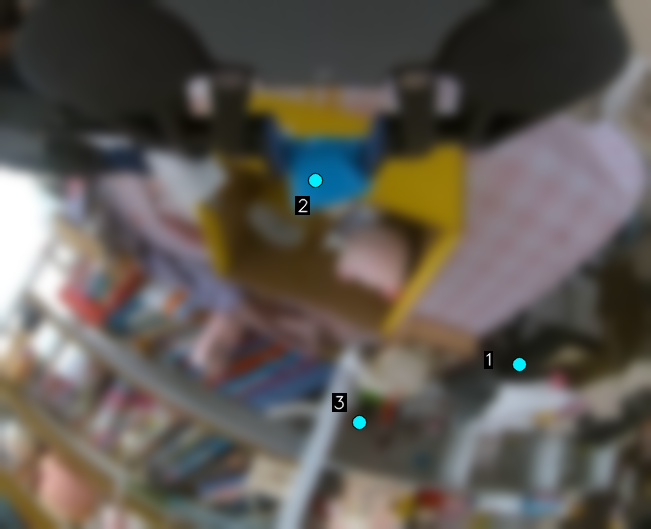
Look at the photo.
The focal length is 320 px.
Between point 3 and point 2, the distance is 87.3 centimetres.
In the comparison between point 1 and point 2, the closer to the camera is point 2.
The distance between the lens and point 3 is 84.3 centimetres.
